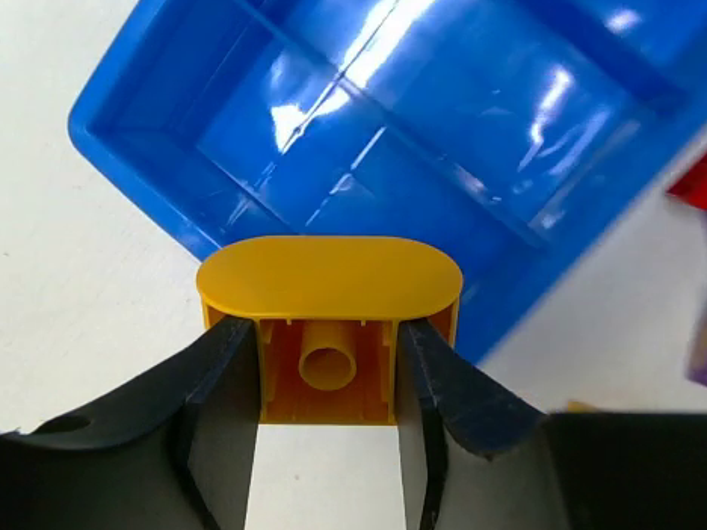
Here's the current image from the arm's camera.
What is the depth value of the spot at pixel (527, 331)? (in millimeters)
318 mm
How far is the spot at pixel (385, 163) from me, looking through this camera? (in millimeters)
308 mm
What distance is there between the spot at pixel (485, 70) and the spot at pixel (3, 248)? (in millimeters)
304 mm
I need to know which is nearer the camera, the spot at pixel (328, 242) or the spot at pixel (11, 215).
the spot at pixel (328, 242)
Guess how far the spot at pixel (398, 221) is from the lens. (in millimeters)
314 mm
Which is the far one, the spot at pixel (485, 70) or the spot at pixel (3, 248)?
the spot at pixel (3, 248)
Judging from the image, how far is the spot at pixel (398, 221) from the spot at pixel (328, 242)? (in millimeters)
161 mm
